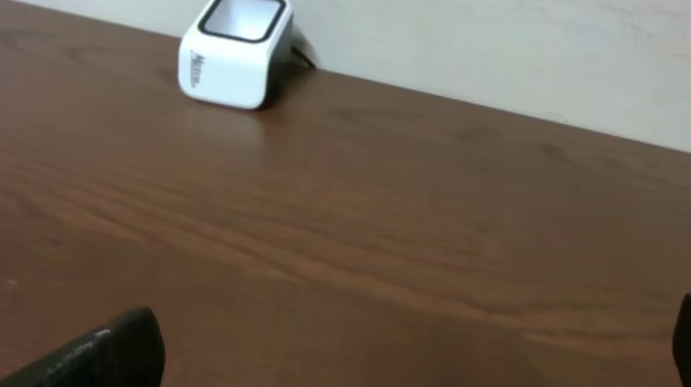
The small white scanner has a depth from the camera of 48 cm.
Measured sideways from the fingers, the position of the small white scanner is 17 cm to the left.
